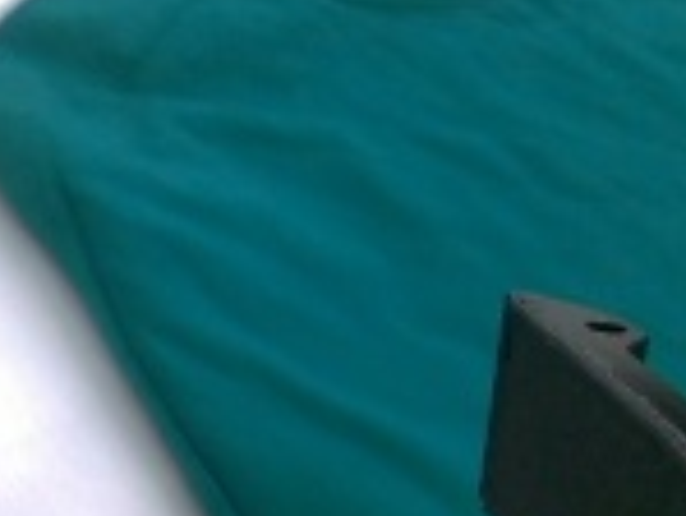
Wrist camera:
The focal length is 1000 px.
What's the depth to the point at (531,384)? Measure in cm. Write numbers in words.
Eleven centimetres.
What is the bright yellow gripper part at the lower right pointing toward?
The gripper part is black, not yellow; it points up toward the cloth.
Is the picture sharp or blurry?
It is soft and blurry overall, with little fine detail in the fabric.
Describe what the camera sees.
A wrinkled teal fabric covers most of the view, lying over a pale surface that shows at the left. A dark, angular gripper part with a small hole near its tip pokes in from the lower right.
